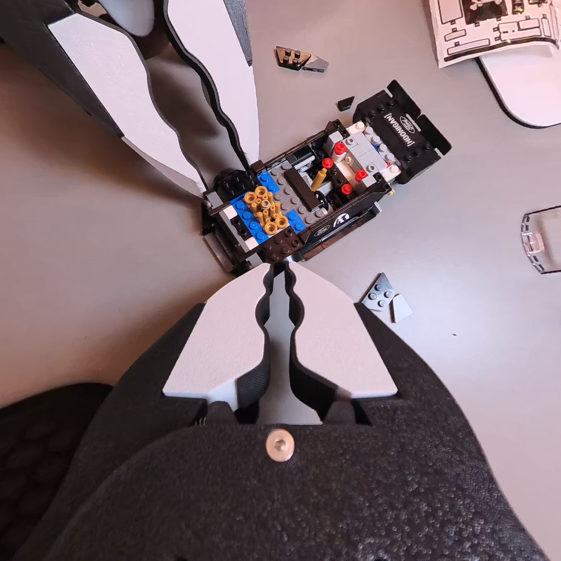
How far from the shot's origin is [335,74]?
20.1 centimetres

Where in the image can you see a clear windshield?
(543, 242)

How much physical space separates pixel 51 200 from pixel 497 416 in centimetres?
35.0

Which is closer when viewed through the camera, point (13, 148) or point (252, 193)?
point (252, 193)

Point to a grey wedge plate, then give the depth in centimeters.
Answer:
[381,296], 16.7 centimeters

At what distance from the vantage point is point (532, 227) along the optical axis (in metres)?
0.180

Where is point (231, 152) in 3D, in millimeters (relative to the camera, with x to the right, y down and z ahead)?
(-39, -101, 186)

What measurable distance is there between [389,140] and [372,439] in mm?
180

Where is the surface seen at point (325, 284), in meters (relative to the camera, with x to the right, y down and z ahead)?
(0.021, 0.002, 0.107)

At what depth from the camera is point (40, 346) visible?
0.157 metres

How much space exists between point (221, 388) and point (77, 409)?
0.134 metres

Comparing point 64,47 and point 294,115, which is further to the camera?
point 294,115

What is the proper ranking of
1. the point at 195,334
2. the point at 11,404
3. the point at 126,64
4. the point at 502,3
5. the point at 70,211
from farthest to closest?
the point at 502,3 → the point at 70,211 → the point at 11,404 → the point at 126,64 → the point at 195,334

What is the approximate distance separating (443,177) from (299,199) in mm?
126

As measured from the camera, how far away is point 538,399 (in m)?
0.160

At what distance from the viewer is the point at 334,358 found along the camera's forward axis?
0.073m

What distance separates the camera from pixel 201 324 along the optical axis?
0.281ft

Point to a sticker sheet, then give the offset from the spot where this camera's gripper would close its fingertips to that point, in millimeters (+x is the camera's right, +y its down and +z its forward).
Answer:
(491,27), offset (177, -204, 53)

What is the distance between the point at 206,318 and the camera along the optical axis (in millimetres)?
88

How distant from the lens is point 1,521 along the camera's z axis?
0.122m
